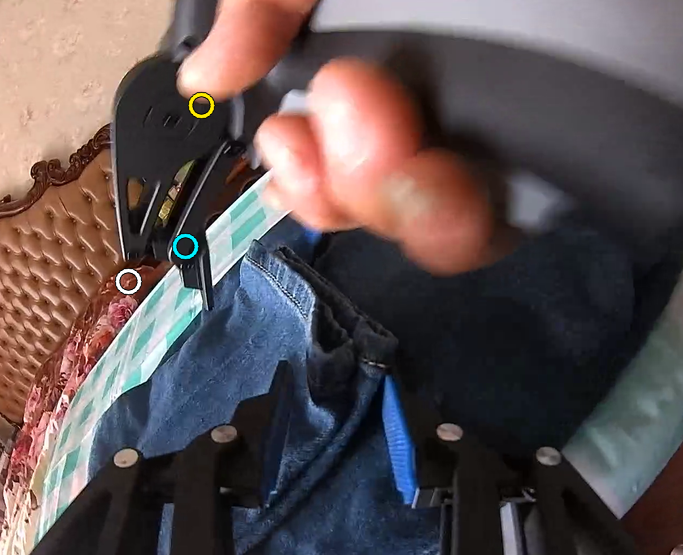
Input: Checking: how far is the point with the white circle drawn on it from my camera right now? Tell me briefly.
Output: Estimated at 106.5 cm.
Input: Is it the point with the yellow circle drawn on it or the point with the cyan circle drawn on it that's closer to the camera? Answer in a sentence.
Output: I'd say the point with the yellow circle drawn on it.
